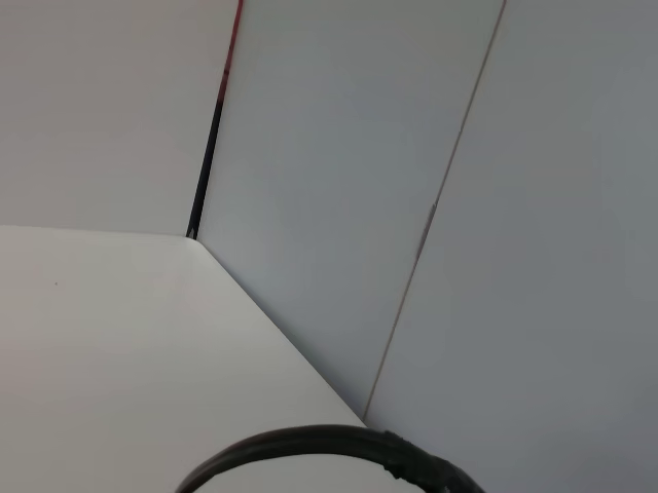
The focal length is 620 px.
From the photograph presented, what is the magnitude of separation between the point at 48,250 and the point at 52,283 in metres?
0.088

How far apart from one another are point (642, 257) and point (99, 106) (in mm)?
609

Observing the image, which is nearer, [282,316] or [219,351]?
[219,351]

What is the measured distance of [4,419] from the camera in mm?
433

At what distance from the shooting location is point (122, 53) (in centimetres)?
72.5

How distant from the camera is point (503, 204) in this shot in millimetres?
459

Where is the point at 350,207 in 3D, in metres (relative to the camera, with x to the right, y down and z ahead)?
(0.014, -0.039, 0.601)

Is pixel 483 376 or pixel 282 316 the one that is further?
pixel 282 316

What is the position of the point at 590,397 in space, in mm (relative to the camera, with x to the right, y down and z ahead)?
(163, 96, 402)

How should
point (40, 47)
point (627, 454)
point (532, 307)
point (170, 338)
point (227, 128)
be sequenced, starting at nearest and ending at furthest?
point (627, 454), point (532, 307), point (170, 338), point (40, 47), point (227, 128)

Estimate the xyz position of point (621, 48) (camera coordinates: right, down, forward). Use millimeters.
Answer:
(178, -124, 391)

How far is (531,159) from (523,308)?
0.106 m

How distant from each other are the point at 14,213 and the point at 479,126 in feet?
1.812

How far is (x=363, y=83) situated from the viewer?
58.9cm

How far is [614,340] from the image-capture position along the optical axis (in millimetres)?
390

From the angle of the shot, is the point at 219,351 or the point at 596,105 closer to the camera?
the point at 596,105

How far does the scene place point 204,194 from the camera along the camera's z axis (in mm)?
859

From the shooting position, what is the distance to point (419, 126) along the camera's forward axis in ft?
1.736

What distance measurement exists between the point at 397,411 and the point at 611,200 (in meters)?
0.257

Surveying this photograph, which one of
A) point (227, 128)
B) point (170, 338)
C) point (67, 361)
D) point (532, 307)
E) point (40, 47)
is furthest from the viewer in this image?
point (227, 128)

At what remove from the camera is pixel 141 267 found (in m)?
0.730

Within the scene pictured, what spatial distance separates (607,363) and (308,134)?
384mm

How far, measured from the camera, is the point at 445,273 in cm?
50.2
